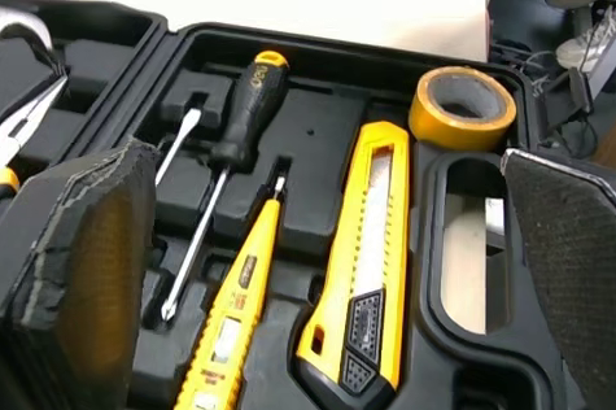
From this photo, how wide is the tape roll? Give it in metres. 0.045 metres
